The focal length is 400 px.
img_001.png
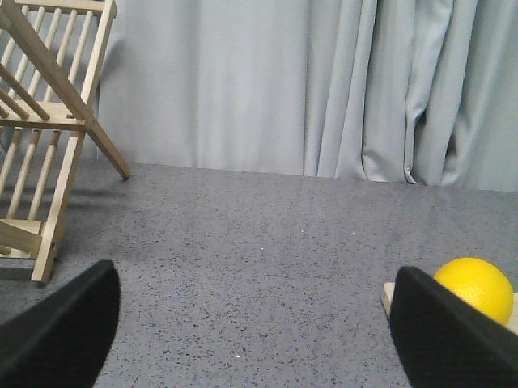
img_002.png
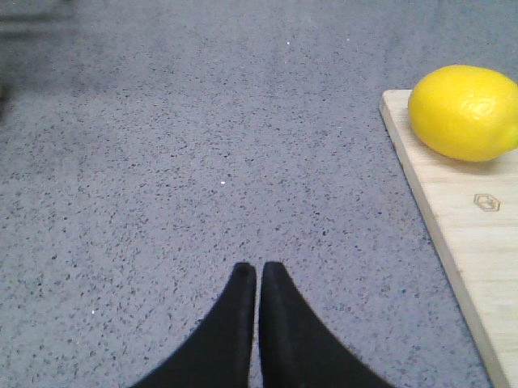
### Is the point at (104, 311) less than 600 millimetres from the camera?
yes

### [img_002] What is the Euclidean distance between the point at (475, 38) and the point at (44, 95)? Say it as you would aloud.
four hundred eighty millimetres

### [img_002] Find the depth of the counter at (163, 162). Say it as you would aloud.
three hundred twenty-nine millimetres

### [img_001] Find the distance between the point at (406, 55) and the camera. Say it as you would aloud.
six hundred twenty-six millimetres

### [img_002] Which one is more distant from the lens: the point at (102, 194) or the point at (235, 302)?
the point at (102, 194)

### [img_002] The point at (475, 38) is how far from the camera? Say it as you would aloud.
four hundred seventy-eight millimetres

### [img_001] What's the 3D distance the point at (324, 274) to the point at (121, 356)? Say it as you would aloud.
two hundred thirty millimetres

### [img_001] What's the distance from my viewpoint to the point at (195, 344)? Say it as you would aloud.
three hundred fifty-five millimetres

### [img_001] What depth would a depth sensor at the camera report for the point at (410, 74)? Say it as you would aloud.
six hundred forty-four millimetres

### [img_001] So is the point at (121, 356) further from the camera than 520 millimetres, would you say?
no

